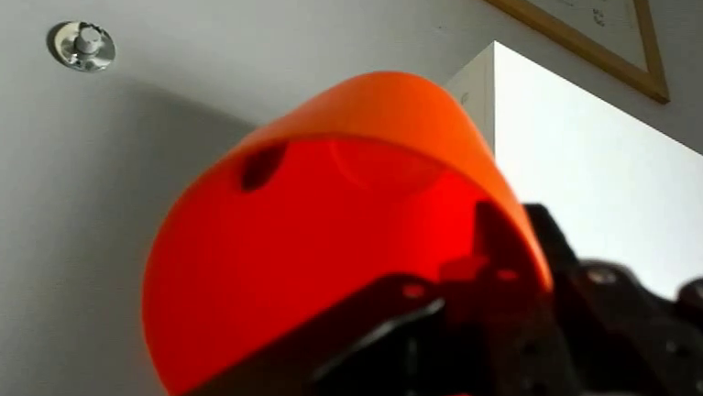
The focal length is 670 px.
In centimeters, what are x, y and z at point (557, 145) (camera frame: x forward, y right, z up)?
(61.3, 19.0, 4.9)

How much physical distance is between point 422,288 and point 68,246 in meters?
0.473

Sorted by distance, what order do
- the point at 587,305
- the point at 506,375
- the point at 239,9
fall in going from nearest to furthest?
the point at 506,375 < the point at 587,305 < the point at 239,9

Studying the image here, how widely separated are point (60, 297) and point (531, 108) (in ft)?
1.405

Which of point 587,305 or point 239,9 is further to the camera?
point 239,9

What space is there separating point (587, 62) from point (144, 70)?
0.703 m

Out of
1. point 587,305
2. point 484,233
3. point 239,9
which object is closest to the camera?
point 587,305

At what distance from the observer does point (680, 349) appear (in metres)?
0.096

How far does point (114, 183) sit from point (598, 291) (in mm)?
512

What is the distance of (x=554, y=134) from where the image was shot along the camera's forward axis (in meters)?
0.619

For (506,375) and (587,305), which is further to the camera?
(587,305)

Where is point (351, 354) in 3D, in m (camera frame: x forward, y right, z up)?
(0.103, 0.000, -0.024)

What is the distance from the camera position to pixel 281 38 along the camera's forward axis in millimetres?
721

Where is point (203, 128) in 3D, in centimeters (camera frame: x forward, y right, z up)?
(63.5, -13.8, 6.5)

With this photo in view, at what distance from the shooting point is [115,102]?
0.602 metres

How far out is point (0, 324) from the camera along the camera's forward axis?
48.9 centimetres

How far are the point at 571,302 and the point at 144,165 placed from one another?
1.701 feet

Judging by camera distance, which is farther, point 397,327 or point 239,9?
point 239,9

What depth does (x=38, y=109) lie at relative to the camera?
0.565 meters

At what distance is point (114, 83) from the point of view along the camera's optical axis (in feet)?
1.994

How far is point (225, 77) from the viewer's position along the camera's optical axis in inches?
26.34

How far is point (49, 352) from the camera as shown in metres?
0.497

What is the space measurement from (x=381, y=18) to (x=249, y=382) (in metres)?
0.752
